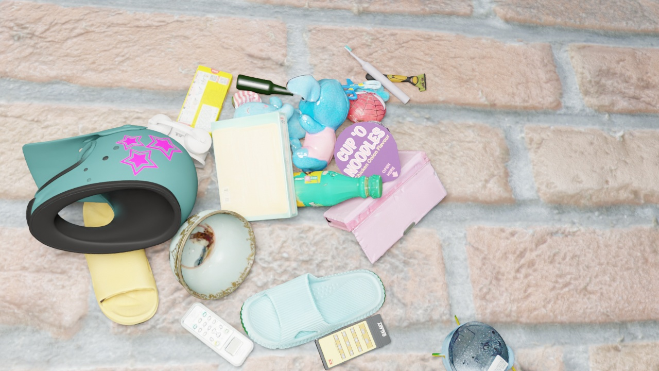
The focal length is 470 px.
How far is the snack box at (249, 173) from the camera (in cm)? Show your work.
Endpoints: (247, 115), (260, 220)
Real size ≈ 19.7 cm
Size in the image = √((260 − 247)² + (220 − 115)²) = 106 px
Distance = focal length × real size ÷ size in the image = 470 × 19.7 ÷ 106 = 87.3 cm
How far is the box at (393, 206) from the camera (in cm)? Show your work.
Endpoints: (335, 227), (424, 152)
Real size ≈ 23.6 cm
Size in the image = √((424 − 335)² + (227 − 152)²) = 116 px
Distance = focal length × real size ÷ size in the image = 470 × 23.6 ÷ 116 = 95.6 cm
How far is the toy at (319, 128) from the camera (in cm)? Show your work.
Endpoints: (310, 75), (318, 170)
Real size ≈ 18.5 cm
Size in the image = √((318 − 310)² + (170 − 75)²) = 95 px
Distance = focal length × real size ÷ size in the image = 470 × 18.5 ÷ 95 = 91.5 cm
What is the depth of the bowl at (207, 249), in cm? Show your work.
Endpoints: (212, 210), (212, 299)
Real size ≈ 15.9 cm
Size in the image = 299 − 210 = 89 px
Distance = focal length × real size ÷ size in the image = 470 × 15.9 ÷ 89 = 84.0 cm
